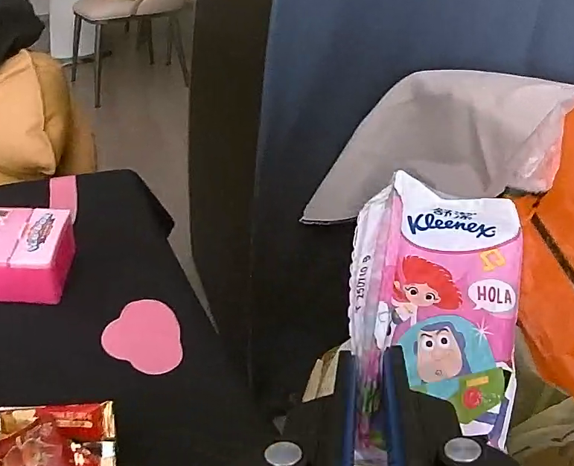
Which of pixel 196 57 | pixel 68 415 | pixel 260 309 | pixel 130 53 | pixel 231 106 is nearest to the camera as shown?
pixel 68 415

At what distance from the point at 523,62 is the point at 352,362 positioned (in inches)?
23.07

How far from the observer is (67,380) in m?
0.288

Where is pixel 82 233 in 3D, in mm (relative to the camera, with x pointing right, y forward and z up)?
(-203, 419, 2)

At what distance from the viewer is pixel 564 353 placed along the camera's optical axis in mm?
191

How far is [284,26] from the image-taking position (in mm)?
416

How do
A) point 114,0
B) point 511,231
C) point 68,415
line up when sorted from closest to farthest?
point 511,231
point 68,415
point 114,0

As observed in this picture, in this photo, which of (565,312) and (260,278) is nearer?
(565,312)

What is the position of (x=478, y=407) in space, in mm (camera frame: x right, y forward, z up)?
(58, 125, -54)

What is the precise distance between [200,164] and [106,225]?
1.458 feet

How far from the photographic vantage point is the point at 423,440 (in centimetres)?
8.0

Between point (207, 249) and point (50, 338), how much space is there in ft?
1.935

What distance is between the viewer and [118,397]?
0.285m

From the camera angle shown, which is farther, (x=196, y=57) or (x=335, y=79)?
(x=196, y=57)

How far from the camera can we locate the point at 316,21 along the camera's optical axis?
0.422 meters

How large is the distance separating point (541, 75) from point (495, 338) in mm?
584

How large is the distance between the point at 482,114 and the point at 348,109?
16.1 centimetres

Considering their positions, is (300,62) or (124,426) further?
(300,62)

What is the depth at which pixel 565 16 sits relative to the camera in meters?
0.508

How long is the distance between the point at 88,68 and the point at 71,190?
86.92 inches

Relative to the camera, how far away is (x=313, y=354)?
75.3cm

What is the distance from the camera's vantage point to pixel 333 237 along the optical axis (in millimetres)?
609

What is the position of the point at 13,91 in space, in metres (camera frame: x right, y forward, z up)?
(-0.343, 0.471, 0.174)
